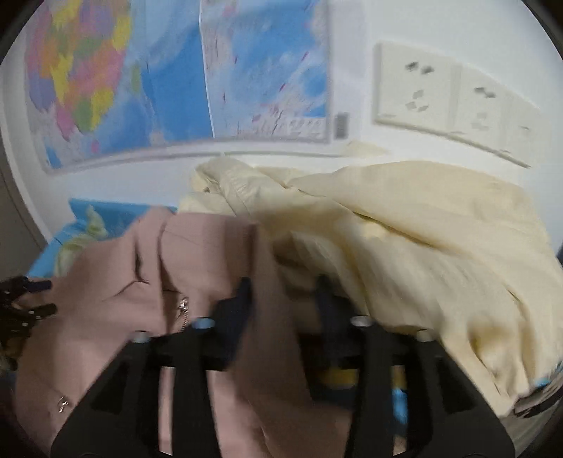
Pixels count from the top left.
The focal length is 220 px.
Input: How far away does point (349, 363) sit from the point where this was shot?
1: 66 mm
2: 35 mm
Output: 1
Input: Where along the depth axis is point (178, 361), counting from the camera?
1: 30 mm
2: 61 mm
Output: 2
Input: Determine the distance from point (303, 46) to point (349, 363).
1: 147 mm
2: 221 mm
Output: 2
